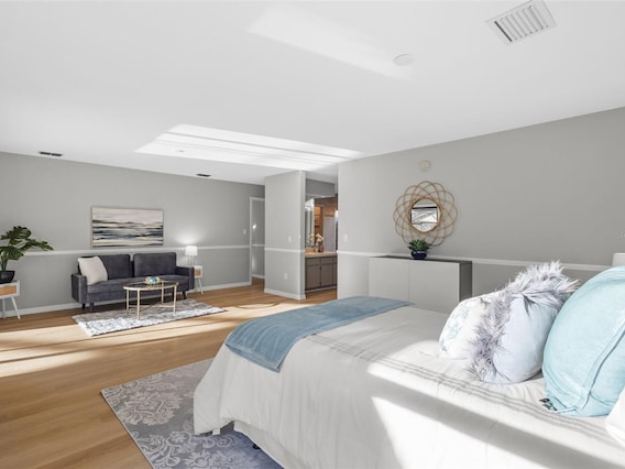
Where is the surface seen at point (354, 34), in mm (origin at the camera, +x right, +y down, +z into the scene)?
(257, -1221, 2152)

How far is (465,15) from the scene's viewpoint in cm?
199

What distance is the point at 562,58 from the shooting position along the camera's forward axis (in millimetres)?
2500

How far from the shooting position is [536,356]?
4.49ft

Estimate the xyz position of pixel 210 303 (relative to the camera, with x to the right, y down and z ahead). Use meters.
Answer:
(-1.81, 1.22, 6.17)

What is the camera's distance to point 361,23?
2.05m

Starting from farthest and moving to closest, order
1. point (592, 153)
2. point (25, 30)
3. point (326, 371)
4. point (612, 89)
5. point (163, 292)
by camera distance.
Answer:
point (163, 292) > point (592, 153) > point (612, 89) > point (25, 30) > point (326, 371)

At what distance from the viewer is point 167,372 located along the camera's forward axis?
317 centimetres

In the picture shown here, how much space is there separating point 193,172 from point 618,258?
6.32 metres

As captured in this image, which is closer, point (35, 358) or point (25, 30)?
point (25, 30)

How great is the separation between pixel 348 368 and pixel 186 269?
18.1 feet

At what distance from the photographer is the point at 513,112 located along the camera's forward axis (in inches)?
141

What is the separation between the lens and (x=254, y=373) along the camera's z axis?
6.38 feet

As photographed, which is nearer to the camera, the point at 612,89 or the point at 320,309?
the point at 320,309

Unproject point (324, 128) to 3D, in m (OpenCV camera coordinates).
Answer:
(0.13, -1.21, 4.00)

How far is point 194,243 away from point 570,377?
708 cm

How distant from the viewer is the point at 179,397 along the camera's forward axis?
8.85 feet

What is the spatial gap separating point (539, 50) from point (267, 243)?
5804 mm

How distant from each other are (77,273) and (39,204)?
124cm

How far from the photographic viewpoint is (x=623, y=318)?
1092 millimetres

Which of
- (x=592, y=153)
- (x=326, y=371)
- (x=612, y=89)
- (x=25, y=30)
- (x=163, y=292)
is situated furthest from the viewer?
(x=163, y=292)

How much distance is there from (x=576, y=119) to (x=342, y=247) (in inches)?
137

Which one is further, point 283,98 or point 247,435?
point 283,98
